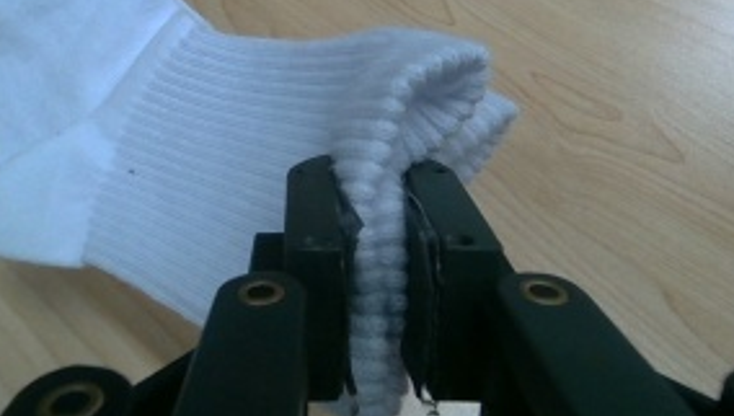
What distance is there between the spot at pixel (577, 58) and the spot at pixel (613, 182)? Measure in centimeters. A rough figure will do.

Straight line: 6 centimeters.

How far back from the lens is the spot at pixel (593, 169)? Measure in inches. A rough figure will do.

8 inches, roughly.

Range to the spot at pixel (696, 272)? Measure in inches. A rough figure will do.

The camera is 8 inches from the spot at pixel (696, 272).

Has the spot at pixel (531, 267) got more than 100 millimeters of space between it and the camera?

yes

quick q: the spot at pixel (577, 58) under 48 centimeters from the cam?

yes

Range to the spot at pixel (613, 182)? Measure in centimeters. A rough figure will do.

The spot at pixel (613, 182) sits about 21 centimeters away.

